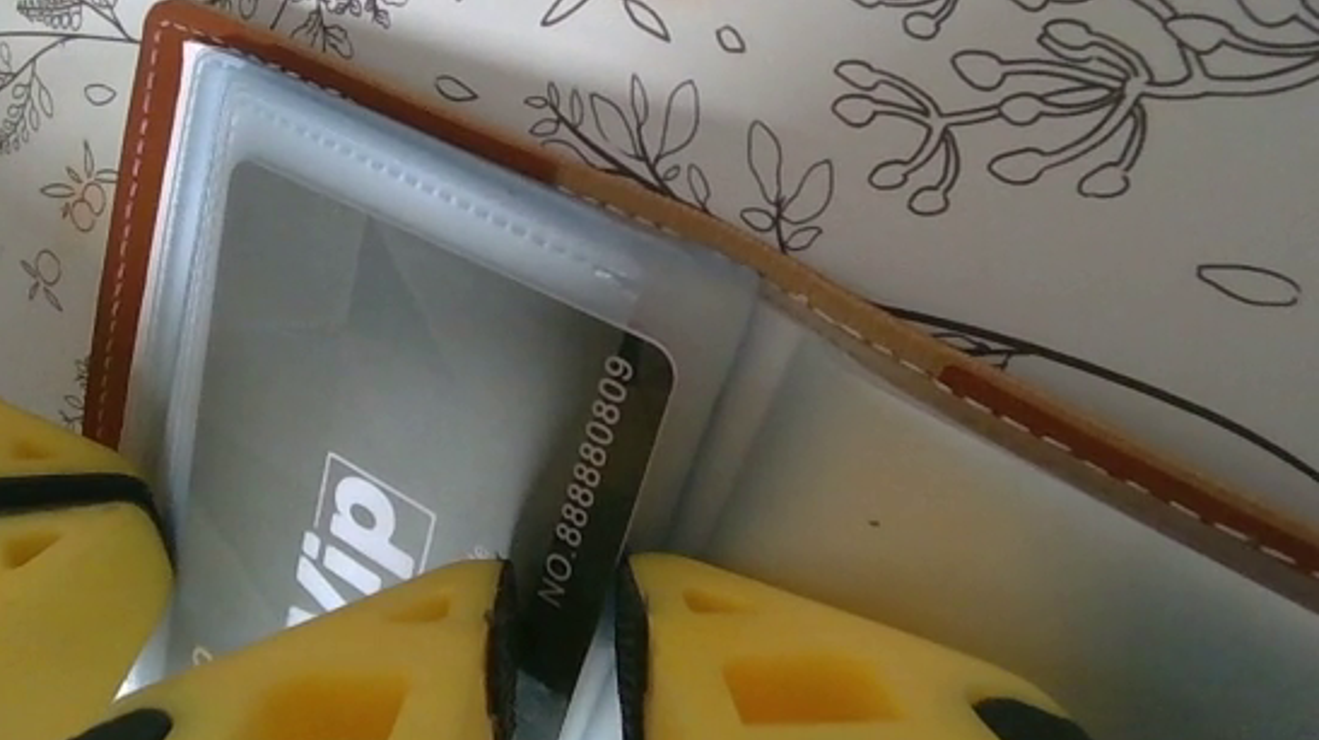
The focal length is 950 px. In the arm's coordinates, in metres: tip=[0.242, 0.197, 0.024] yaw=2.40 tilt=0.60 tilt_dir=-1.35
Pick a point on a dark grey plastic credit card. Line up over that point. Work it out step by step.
Dark grey plastic credit card: at (476, 410)
Where the gripper would land: (566, 599)
Offset right in the picture ≈ -0.010 m
Offset up in the picture ≈ 0.018 m
Picture right, in the arm's axes = (cos(yaw), sin(yaw)) = (cos(2.40), sin(2.40)) = (-0.737, 0.675)
Picture up, in the arm's axes = (-sin(yaw), cos(yaw)) = (-0.675, -0.737)
Move = offset right × picture right + offset up × picture up = -0.010 × (-0.737, 0.675) + 0.018 × (-0.675, -0.737) = (-0.005, -0.020) m
Goal = tip + move = (0.242, 0.197) + (-0.005, -0.020) = (0.237, 0.177) m
Distance to move = √((-0.005)² + (-0.020)²) = 0.021 m
Lined up before the move (within 0.02 m)? 0.021 ≥ 0.02, so no
